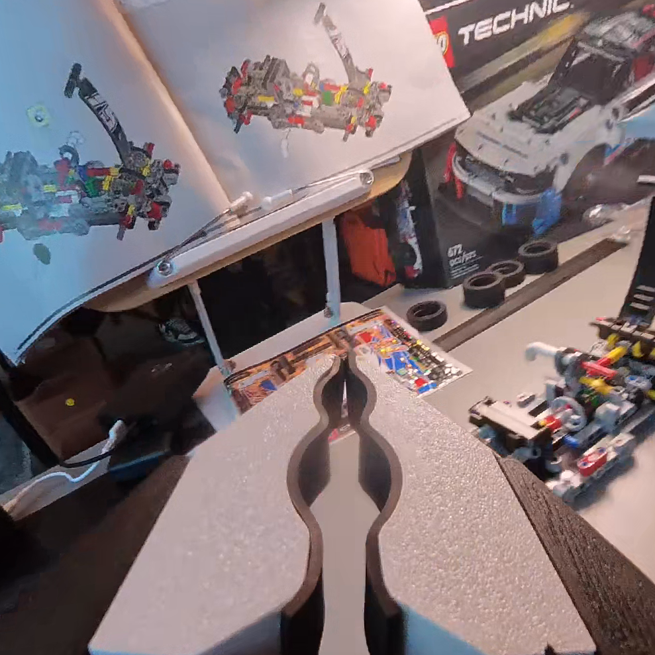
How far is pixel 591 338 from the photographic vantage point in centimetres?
46.0

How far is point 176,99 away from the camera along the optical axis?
45.5cm

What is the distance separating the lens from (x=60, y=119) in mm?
403

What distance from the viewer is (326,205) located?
476 millimetres

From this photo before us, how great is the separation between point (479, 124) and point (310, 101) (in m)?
0.187

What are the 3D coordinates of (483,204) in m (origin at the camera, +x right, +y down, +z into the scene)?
(0.171, -0.125, 0.603)

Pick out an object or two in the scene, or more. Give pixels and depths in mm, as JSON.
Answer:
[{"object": "partly built lego chassis", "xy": [599, 395], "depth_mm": 360}, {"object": "open instruction book", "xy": [159, 120], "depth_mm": 429}, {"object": "sticker sheet", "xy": [400, 360], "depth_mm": 517}, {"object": "lego box", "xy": [586, 51], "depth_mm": 576}]

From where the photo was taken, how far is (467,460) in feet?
0.304

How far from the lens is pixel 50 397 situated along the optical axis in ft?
5.913

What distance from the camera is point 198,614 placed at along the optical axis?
6.4cm

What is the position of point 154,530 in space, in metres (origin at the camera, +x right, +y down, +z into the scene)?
(-0.026, 0.032, 0.078)

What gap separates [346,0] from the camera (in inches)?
20.22
